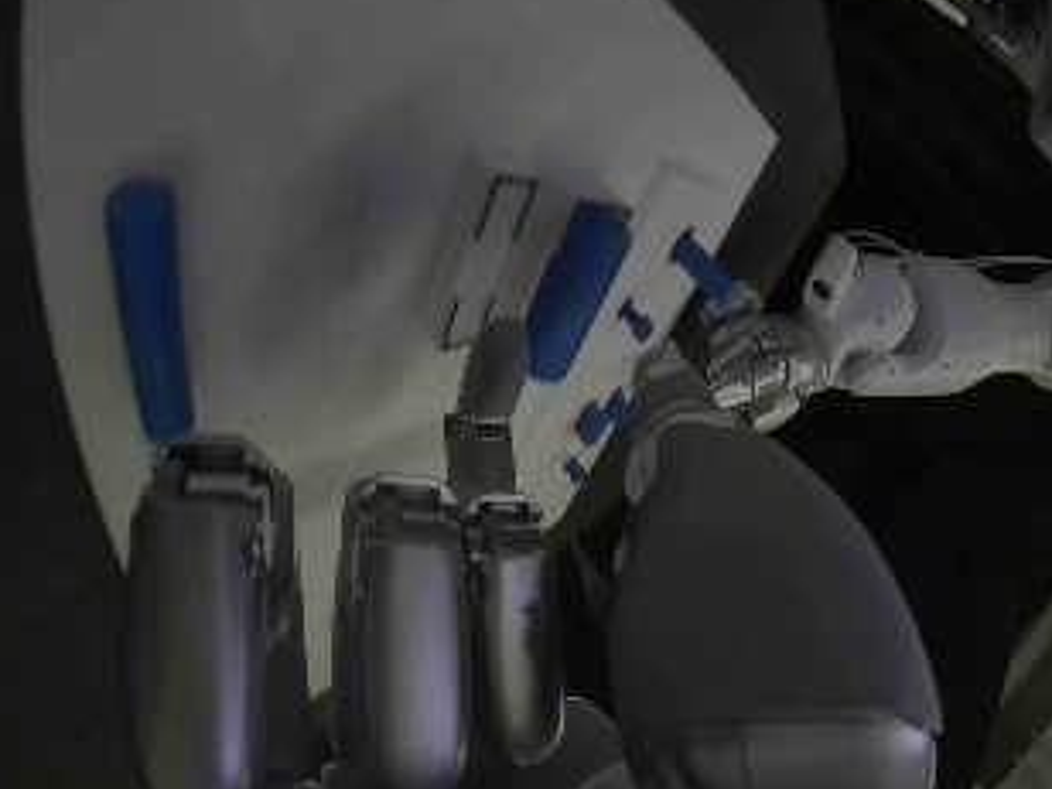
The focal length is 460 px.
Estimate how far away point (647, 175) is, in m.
0.204
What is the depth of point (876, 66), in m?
0.948
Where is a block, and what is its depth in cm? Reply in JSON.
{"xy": [575, 288], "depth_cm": 16.4}
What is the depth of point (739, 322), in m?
0.359
